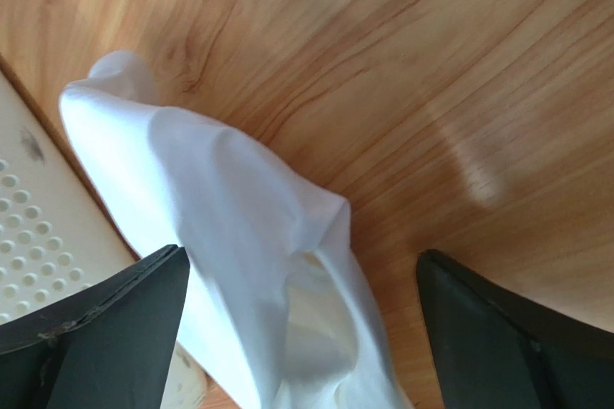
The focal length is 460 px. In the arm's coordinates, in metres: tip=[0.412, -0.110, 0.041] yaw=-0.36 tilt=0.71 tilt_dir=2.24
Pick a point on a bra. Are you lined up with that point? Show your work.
Bra: pixel (258, 301)
Going straight down, the gripper lands at: (299, 256)
Error right in the picture ~ 0.001 m
Error up in the picture ~ -0.002 m
Picture right, in the arm's axes = (cos(yaw), sin(yaw)) = (cos(-0.36), sin(-0.36)) = (0.936, -0.352)
Picture up, in the arm's axes = (-sin(yaw), cos(yaw)) = (0.352, 0.936)
Move = error right * picture right + error up * picture up = 0.001 * (0.936, -0.352) + (-0.002) * (0.352, 0.936) = (0.000, -0.002) m
Goal = tip + move = (0.412, -0.110) + (0.000, -0.002) = (0.412, -0.112) m
Distance to move = sqrt(0.000**2 + (-0.002)**2) = 0.002 m
Lined up (within 0.02 m)? 0.002 < 0.02, so yes
